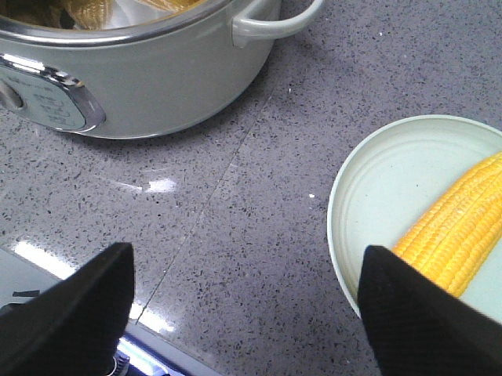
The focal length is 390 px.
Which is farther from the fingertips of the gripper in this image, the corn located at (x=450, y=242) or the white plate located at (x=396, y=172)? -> white plate
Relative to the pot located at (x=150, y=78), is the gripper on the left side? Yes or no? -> No.
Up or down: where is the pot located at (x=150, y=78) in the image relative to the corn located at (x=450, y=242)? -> up
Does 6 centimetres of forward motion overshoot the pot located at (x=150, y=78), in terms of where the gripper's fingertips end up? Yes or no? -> No.
